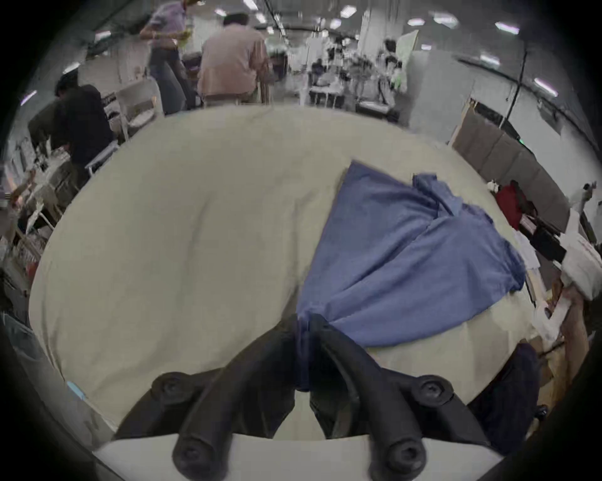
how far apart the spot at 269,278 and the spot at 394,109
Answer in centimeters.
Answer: 323.5 cm
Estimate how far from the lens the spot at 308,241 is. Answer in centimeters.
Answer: 26.0 cm
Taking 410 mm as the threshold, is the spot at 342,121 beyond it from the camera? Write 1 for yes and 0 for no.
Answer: 1
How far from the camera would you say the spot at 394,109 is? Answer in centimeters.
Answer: 209.5 cm
